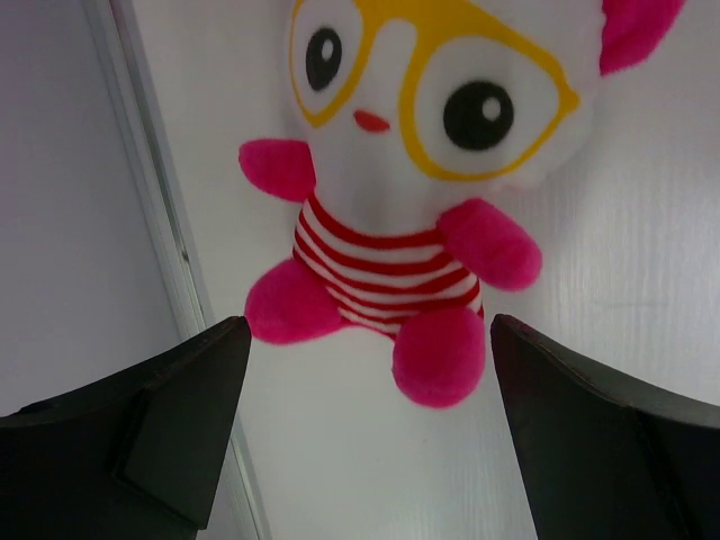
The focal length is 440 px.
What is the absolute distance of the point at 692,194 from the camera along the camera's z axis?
0.19 meters

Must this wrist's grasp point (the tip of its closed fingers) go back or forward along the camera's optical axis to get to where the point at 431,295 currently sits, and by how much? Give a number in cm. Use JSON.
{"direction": "forward", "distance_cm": 2.6}

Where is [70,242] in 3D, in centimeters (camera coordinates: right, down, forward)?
(-19.0, -1.8, 27.9)

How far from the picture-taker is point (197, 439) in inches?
4.18

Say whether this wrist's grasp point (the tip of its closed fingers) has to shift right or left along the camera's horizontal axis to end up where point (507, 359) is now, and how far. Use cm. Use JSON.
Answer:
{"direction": "right", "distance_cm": 4.2}

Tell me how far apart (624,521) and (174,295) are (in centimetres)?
31.9

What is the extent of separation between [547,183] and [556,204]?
11 mm

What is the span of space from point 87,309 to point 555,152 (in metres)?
0.30

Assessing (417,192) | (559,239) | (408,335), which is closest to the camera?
(417,192)

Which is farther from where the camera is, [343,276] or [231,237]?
[231,237]

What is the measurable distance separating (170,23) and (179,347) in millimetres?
202

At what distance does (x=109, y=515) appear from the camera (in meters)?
0.07

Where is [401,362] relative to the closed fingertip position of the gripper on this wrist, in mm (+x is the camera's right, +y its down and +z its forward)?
(13, 17, 24)

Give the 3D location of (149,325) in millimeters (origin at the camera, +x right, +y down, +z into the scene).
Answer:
(-165, 42, 332)

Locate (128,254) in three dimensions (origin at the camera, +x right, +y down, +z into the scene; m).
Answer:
(-0.171, -0.012, 0.316)

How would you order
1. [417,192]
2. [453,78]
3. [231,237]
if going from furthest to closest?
1. [231,237]
2. [417,192]
3. [453,78]

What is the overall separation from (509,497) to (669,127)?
0.22 meters

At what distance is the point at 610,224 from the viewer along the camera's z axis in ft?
0.66

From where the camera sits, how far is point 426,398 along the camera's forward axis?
0.17m

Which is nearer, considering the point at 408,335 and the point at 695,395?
the point at 408,335

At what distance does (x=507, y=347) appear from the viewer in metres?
0.13

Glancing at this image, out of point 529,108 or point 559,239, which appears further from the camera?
point 559,239

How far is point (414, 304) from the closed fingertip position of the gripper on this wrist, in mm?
35

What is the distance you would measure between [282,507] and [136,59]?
1.065 ft

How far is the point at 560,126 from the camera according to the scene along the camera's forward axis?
0.443ft

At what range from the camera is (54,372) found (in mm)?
272

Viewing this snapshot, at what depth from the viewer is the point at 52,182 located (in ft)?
0.88
